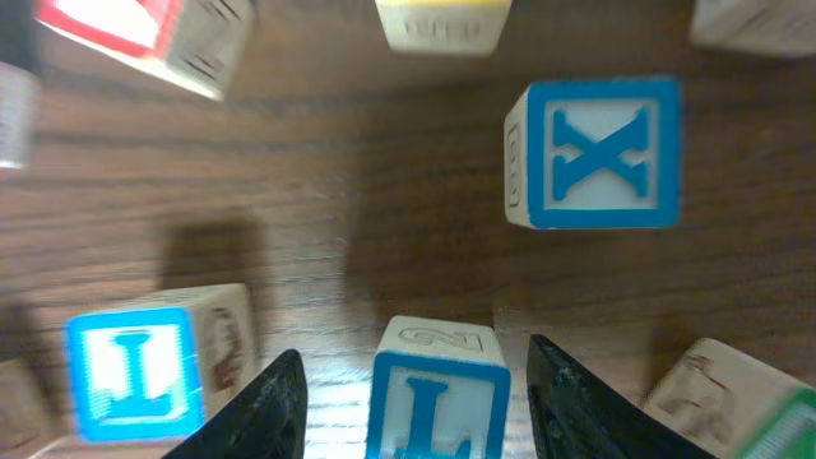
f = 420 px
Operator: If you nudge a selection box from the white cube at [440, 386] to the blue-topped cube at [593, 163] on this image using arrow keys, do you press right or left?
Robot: right
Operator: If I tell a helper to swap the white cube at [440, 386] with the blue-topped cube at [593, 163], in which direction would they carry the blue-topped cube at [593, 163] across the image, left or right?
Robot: left
